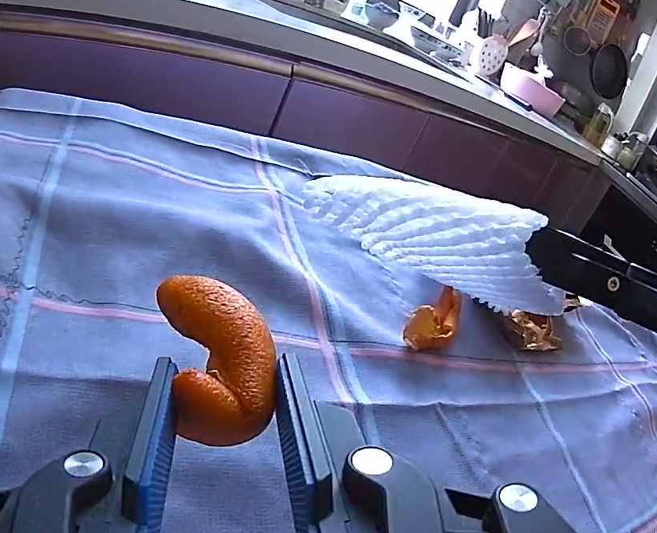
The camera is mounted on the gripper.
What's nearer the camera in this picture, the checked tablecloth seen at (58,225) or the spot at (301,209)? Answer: the checked tablecloth seen at (58,225)
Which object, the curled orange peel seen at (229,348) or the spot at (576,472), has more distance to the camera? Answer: the spot at (576,472)
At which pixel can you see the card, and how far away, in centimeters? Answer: not in frame
